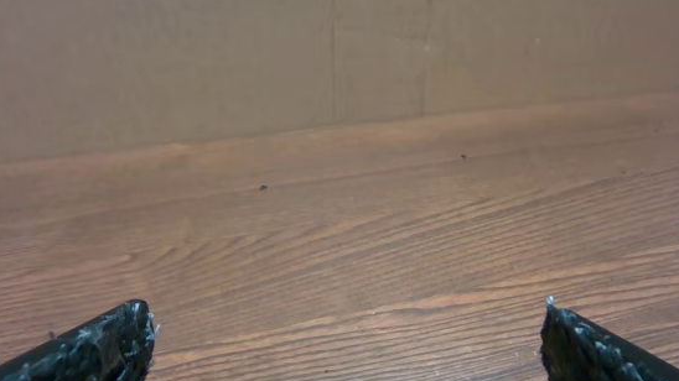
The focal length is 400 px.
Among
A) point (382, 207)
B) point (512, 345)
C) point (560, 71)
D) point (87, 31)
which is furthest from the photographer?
point (560, 71)

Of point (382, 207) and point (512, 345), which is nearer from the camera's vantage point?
point (512, 345)

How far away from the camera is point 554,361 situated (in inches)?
3.50

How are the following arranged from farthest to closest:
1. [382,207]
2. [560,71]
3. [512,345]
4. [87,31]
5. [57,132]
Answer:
[560,71] > [57,132] > [87,31] > [382,207] > [512,345]

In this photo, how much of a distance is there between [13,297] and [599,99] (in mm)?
860

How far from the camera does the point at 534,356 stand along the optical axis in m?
0.273

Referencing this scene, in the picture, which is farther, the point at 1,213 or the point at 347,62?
the point at 347,62

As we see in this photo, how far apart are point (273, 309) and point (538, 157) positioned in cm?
39.8

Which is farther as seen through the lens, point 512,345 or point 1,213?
point 1,213

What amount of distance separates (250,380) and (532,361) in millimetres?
190

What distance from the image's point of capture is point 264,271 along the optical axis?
1.170 feet

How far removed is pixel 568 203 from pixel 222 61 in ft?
1.547

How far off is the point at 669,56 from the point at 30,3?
100.4cm

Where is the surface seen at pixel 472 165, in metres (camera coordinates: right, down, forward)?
(0.171, -0.033, 0.511)

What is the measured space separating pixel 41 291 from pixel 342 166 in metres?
0.329

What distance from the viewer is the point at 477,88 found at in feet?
2.165

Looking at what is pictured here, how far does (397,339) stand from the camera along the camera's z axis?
29.2 centimetres

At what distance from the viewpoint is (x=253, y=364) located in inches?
10.99

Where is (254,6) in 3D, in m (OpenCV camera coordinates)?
(-0.112, -0.245, 0.533)

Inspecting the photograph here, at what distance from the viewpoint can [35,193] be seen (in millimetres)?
489

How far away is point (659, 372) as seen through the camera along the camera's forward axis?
0.062 m

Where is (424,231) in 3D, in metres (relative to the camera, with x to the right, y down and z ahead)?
(0.084, 0.041, 0.396)

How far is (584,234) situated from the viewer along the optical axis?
0.383 meters
